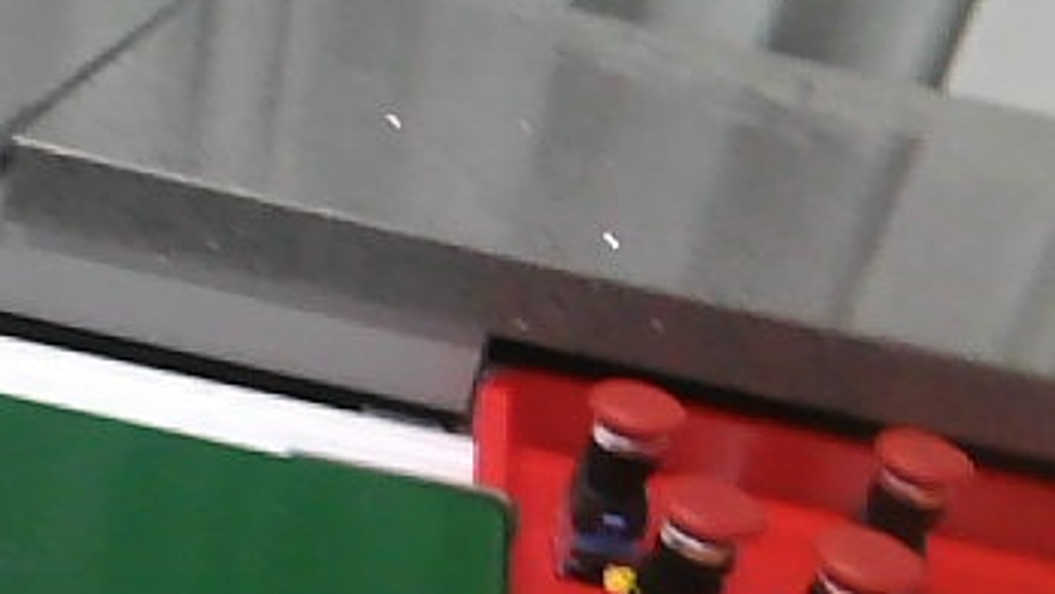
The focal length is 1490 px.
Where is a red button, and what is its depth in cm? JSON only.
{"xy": [865, 565], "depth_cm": 49.1}
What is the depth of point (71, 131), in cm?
65.1
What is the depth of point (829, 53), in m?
1.24
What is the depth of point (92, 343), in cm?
68.2
